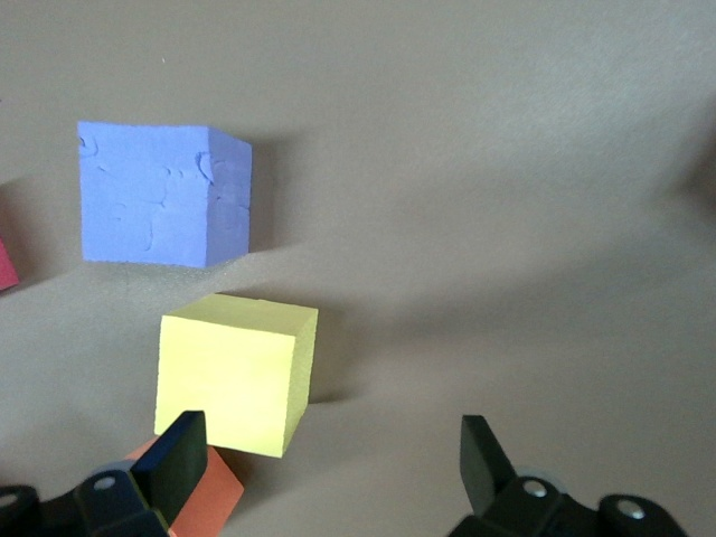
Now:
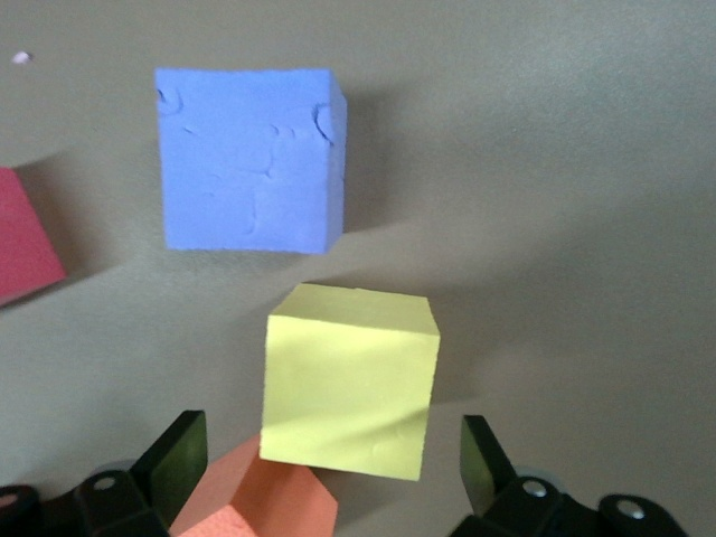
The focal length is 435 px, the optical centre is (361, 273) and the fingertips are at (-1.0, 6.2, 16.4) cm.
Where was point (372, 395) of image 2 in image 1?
[245, 383]
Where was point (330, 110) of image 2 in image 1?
[211, 156]
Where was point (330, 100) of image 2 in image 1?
[211, 149]
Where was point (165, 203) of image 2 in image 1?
[82, 224]
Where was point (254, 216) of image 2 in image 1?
[151, 236]
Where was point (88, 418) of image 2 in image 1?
[32, 406]
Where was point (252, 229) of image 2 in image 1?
[149, 247]
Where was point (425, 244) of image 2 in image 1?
[318, 263]
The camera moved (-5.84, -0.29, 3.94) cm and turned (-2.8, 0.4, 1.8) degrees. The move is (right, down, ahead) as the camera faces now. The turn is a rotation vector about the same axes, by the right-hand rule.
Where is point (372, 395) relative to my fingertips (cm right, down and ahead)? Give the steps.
In image 1: (245, 383)
Lens distortion: small
With the camera's turn undone = (245, 383) rotated by (2.8, -0.4, -1.8) degrees = (246, 364)
Shift in x = 246 - 372 = -126 px
Pixels from centre = 246 - 361 = -115 px
Depth = (focal length · move right - pixels from centre · move ahead) / shift = (435 · (-5.84) - (-115) · 3.94) / (-126) = (-2540.4 - (-453.1)) / (-126) = -2087.3 / (-126) = 16.6 cm
Right of the camera = (x - centre x) · depth / focal length = (372 - 361) · 16.6 / 435 = 0.4 cm
Down from the camera = (y - centre y) · depth / focal length = (395 - 273) · 16.6 / 435 = 4.7 cm
Offset = (right, down, depth) - fingertips = (0.4, 4.7, 16.6) - (-1.0, 6.2, 16.4) = (1.4, -1.5, 0.2) cm
Between the fingers? maybe
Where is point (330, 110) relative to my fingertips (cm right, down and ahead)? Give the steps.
In image 1: (211, 156)
Lens distortion: small
With the camera's turn undone = (211, 156) rotated by (2.8, -0.4, -1.8) degrees = (201, 137)
Shift in x = 201 - 330 = -129 px
Pixels from centre = 201 - 361 = -160 px
Depth = (focal length · move right - pixels from centre · move ahead) / shift = (435 · (-5.84) - (-160) · 3.94) / (-129) = (-2540.4 - (-630.4)) / (-129) = -1910 / (-129) = 14.8 cm
Right of the camera = (x - centre x) · depth / focal length = (330 - 361) · 14.8 / 435 = -1.1 cm
Down from the camera = (y - centre y) · depth / focal length = (110 - 273) · 14.8 / 435 = -5.5 cm
Offset = (right, down, depth) - fingertips = (-1.1, -5.5, 14.8) - (-1.0, 6.2, 16.4) = (-0.1, -11.7, -1.6) cm
Between the fingers? no
